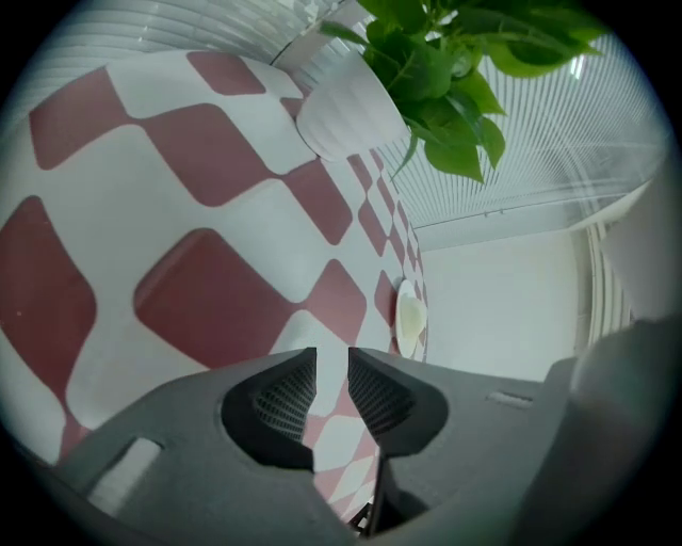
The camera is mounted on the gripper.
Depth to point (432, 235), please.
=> The estimated depth of point (432, 235) from the camera is 127.3cm.
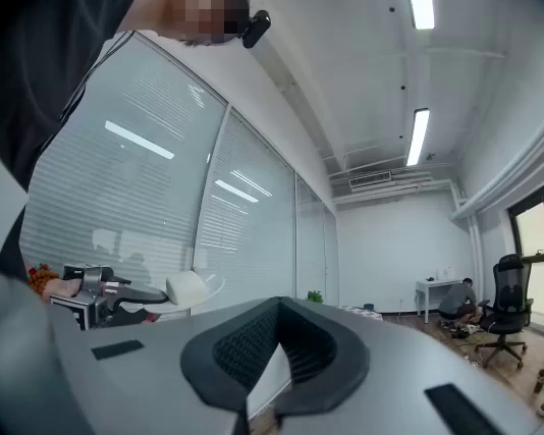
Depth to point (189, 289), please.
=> The estimated depth of point (189, 289) from the camera is 22.6cm.
